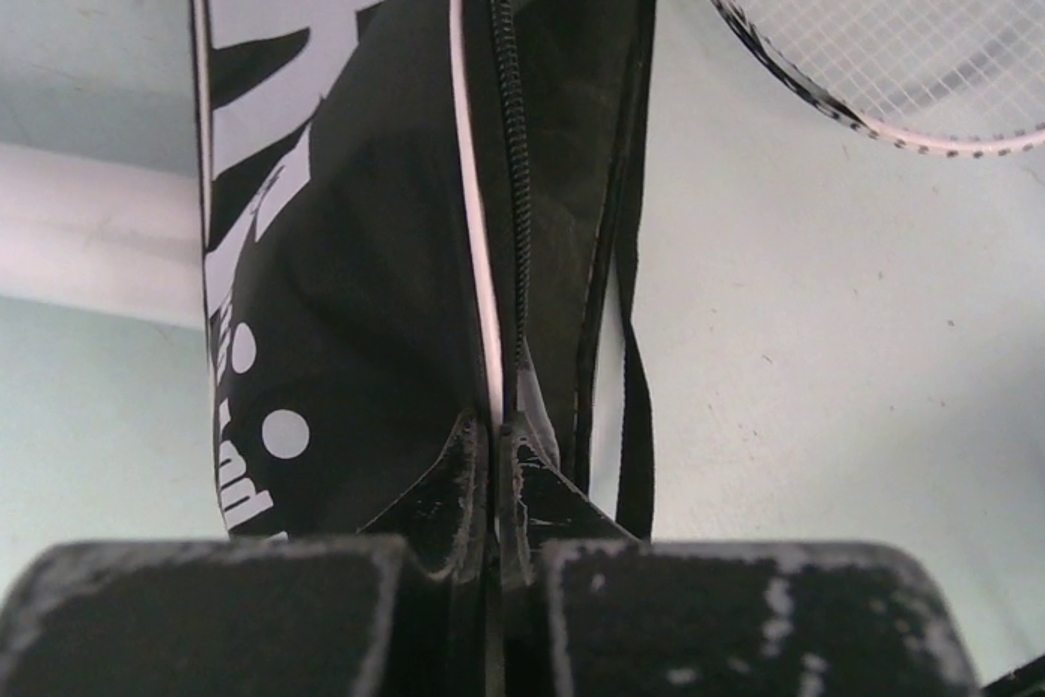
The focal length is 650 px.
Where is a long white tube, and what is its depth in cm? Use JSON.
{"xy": [3, 219], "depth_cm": 26.4}
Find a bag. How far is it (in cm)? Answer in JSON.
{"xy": [459, 207], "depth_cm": 13.8}
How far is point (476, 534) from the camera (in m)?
0.08
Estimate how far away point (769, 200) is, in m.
0.33
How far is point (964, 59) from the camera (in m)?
0.34
